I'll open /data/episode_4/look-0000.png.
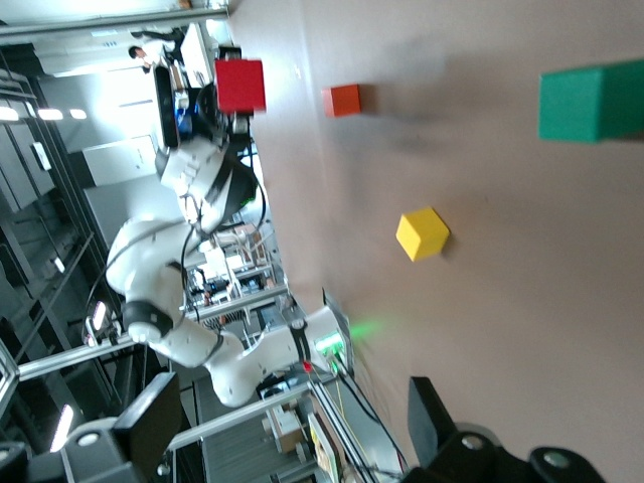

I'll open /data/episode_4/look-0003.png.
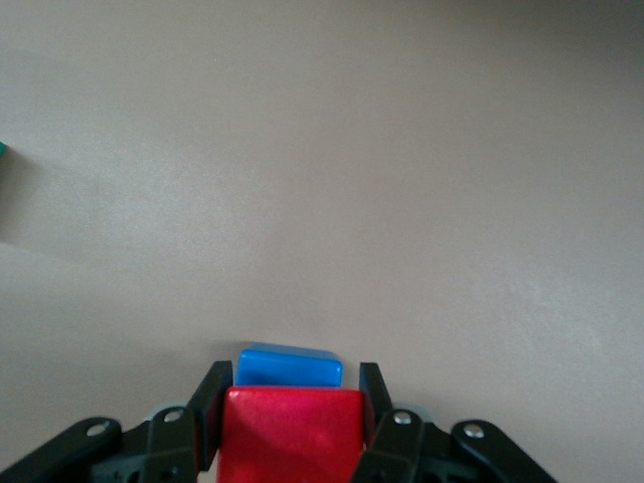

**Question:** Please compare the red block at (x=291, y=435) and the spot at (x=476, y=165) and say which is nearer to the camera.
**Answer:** That's the red block at (x=291, y=435).

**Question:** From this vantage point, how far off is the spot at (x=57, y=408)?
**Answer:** 0.215 m or so.

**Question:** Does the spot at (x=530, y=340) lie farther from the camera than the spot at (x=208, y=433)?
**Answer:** yes

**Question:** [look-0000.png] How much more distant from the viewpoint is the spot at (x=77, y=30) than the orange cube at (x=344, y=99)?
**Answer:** Around 0.581 m, I think.

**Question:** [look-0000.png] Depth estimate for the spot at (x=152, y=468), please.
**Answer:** Around 0.126 m.

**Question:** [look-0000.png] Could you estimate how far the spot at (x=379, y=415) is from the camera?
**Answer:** Maybe 1.053 m.

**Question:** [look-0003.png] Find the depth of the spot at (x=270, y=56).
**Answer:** That's 0.260 m.

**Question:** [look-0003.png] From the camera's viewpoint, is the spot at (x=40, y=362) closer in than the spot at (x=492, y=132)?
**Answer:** yes

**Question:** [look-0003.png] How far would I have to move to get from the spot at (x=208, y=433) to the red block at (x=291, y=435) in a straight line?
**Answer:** Roughly 0.029 m in a straight line.

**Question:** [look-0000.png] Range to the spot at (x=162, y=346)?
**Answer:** Maybe 0.889 m.

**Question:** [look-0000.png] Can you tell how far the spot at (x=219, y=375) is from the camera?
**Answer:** 1.017 m from the camera.

